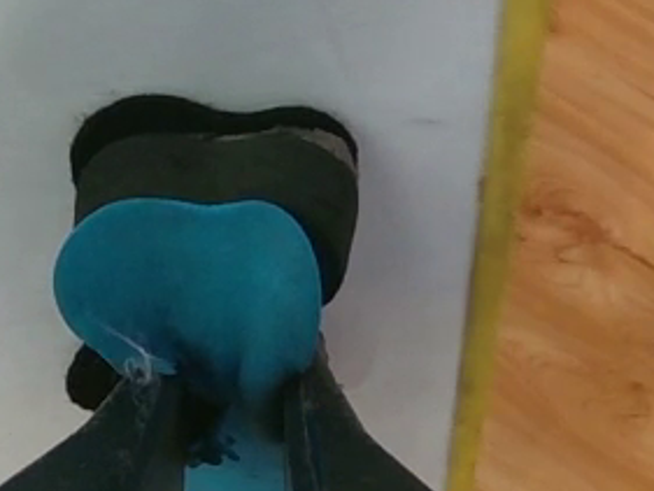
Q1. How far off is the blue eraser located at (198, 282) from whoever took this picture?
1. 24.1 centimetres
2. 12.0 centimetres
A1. 2

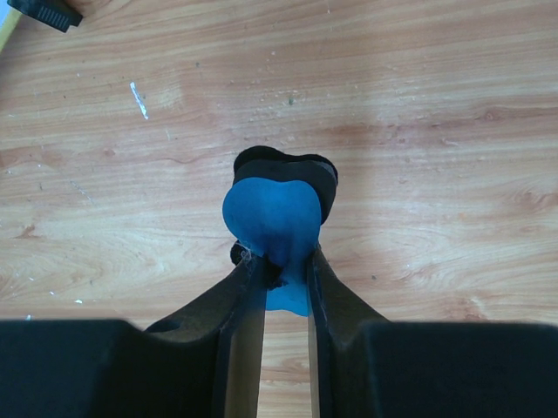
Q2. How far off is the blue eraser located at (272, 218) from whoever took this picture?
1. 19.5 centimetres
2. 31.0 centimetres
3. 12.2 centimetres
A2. 3

